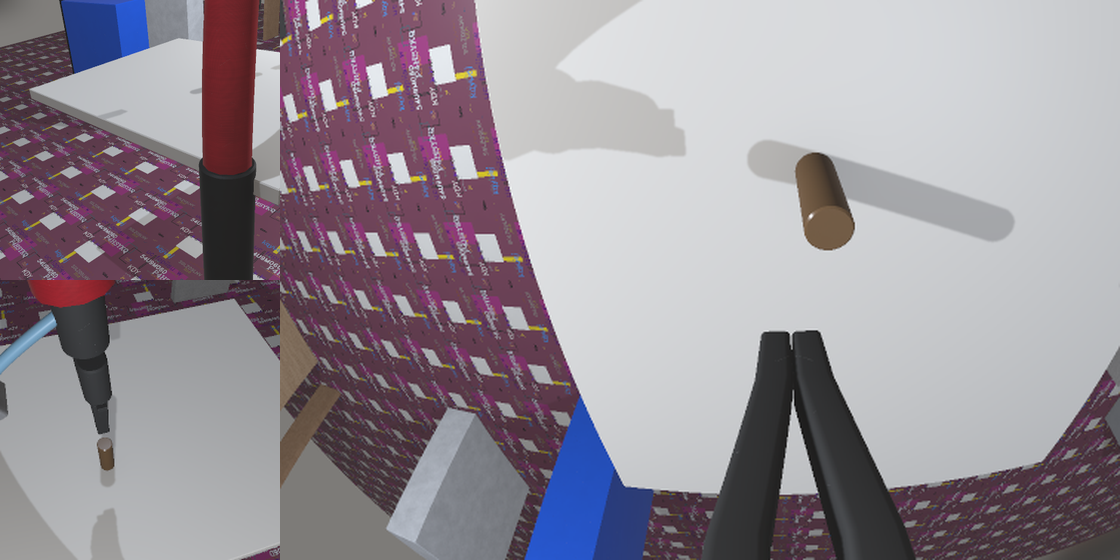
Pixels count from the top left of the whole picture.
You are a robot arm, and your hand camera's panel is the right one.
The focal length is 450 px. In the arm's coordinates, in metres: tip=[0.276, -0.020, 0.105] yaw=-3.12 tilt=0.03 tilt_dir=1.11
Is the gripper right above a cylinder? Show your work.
Cylinder: at (823, 203)
Spot straight below the gripper: (779, 166)
Error right in the picture ≈ 0.021 m
Error up in the picture ≈ 0.010 m (measured in the arm's xy plane; from this camera angle, the point appears below the landing spot)
Picture right, in the arm's axes = (cos(yaw), sin(yaw)) = (cos(-3.12), sin(-3.12)) = (-1.000, -0.022)
Picture up, in the arm's axes = (-sin(yaw), cos(yaw)) = (0.022, -1.000)
Move = error right × picture right + error up × picture up = 0.021 × (-1.000, -0.022) + 0.010 × (0.022, -1.000) = (-0.021, -0.010) m
Target = tip + move = (0.276, -0.020) + (-0.021, -0.010) = (0.255, -0.030) m
Distance to move = √((-0.021)² + (-0.010)²) = 0.023 m
Lined up (within 0.02 m)? 0.023 ≥ 0.02, so no
